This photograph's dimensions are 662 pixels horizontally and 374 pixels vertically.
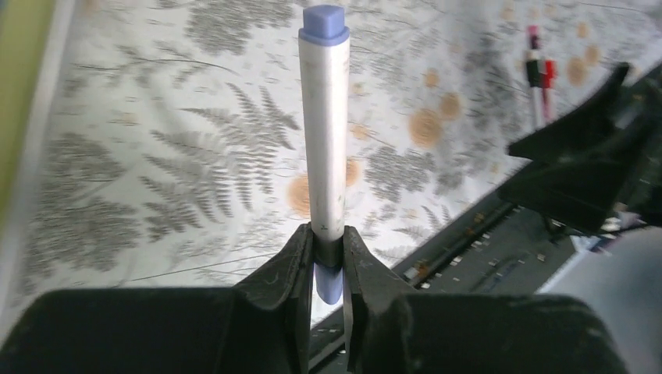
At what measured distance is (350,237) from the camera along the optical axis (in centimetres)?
12.3

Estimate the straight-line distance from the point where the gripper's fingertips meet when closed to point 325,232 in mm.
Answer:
26

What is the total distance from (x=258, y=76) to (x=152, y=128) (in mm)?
96

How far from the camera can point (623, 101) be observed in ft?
0.974

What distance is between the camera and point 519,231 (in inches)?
16.60

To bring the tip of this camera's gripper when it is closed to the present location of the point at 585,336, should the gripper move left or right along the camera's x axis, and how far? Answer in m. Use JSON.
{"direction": "right", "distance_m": 0.026}

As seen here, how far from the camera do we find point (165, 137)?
26.6cm

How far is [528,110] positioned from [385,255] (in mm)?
265

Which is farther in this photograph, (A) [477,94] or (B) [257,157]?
(A) [477,94]

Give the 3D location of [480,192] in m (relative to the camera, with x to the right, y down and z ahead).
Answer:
(0.175, 0.002, 0.395)

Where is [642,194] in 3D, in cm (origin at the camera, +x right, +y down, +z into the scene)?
(23.8, 0.3, 25.5)

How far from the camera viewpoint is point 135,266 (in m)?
0.264

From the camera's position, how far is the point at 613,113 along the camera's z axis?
0.305m

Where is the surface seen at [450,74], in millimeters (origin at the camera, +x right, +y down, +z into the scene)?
(130, -129, 369)

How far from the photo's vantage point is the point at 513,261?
420mm

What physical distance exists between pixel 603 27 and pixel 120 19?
58.7 centimetres

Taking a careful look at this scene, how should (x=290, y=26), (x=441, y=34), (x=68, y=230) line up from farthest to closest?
(x=441, y=34)
(x=290, y=26)
(x=68, y=230)

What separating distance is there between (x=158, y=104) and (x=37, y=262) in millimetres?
143

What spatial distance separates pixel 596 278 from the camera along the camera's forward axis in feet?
1.601

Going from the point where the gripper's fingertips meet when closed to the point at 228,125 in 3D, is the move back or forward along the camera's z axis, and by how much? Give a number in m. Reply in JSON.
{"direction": "forward", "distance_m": 0.135}

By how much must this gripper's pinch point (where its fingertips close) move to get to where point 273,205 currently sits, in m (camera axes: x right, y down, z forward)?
(-0.051, -0.006, 0.153)

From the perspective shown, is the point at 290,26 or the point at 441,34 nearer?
the point at 290,26

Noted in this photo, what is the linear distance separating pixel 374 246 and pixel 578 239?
329 millimetres

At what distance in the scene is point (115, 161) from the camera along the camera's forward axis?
0.254m

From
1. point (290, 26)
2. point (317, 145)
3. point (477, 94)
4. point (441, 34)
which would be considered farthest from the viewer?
point (477, 94)

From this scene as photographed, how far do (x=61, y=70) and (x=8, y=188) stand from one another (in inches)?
3.55

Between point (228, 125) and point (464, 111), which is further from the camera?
point (464, 111)
